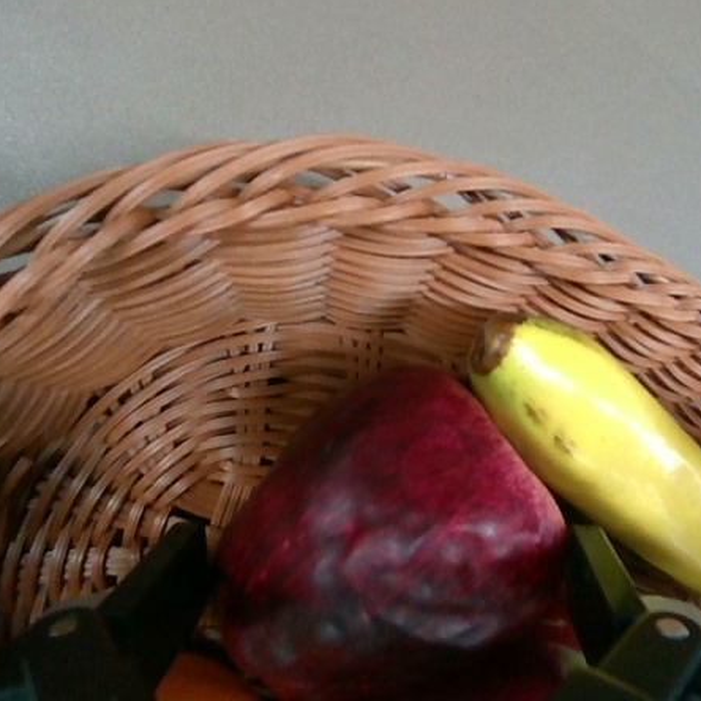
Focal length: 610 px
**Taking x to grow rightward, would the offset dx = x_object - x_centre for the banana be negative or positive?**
positive

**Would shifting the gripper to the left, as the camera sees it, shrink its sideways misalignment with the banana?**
no

